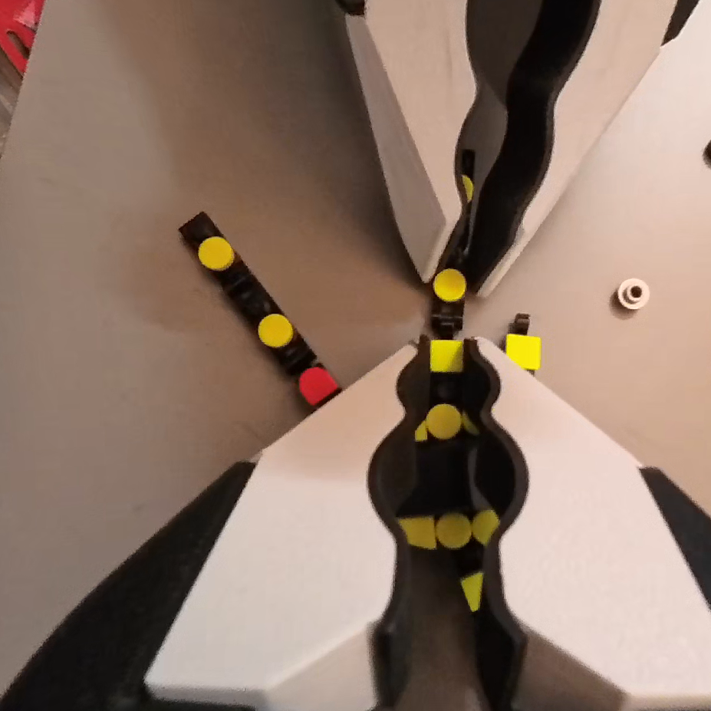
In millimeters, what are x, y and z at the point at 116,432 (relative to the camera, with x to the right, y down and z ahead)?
(-56, 20, 163)

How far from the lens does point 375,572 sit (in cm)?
7.5

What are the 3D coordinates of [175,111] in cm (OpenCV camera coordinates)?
(-4.3, -6.1, 17.4)

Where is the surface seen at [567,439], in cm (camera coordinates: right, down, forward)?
(3.5, 1.4, 9.4)

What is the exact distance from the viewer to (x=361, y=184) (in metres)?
0.165

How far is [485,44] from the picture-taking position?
15.2cm

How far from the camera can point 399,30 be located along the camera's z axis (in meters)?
0.107

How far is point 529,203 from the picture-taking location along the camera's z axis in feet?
0.424

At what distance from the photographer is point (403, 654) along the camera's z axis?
0.073 m

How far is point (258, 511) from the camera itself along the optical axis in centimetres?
8.7

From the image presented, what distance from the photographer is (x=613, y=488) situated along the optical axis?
0.084 m

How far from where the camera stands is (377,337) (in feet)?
0.523
